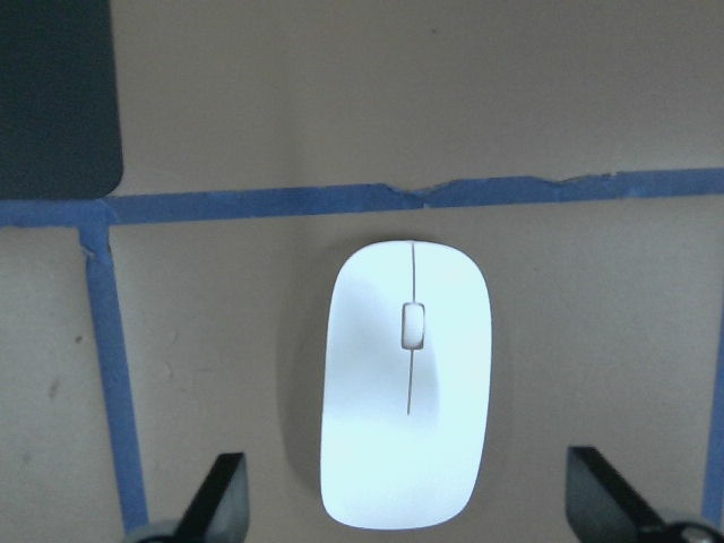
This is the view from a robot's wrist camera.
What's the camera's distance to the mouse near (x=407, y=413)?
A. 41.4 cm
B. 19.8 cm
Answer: B
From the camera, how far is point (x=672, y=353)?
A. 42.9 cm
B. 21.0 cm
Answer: B
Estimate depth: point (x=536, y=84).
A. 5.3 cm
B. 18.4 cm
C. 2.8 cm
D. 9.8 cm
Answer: B
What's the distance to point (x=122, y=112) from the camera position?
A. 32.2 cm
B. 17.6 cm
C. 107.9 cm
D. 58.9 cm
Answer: B
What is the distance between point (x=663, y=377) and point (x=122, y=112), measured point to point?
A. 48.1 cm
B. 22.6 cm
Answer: B
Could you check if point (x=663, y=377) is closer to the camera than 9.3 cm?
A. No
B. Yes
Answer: A
